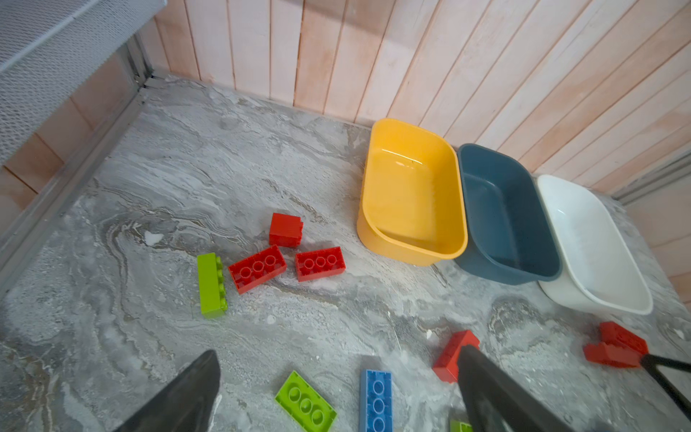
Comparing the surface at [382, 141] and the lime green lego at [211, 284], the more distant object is the surface at [382, 141].
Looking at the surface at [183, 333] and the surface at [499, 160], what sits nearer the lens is the surface at [183, 333].
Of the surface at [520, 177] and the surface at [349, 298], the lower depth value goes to the surface at [349, 298].
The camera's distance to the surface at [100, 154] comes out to 34.1 centimetres.
